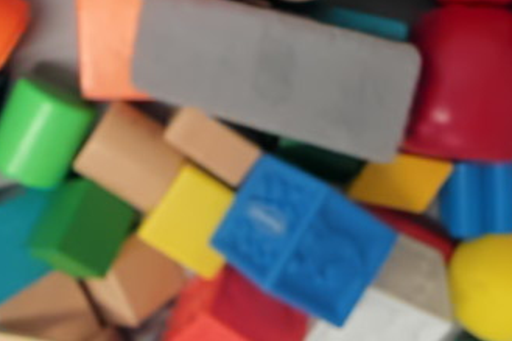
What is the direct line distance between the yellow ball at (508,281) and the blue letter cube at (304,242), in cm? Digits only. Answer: 12.0
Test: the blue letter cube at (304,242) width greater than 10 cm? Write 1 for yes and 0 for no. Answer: 0
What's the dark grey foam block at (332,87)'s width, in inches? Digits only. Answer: 2.1
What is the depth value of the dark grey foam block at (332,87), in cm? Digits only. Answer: 34.0
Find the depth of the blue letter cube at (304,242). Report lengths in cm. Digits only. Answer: 34.6
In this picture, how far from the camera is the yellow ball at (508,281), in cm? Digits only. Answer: 39.6
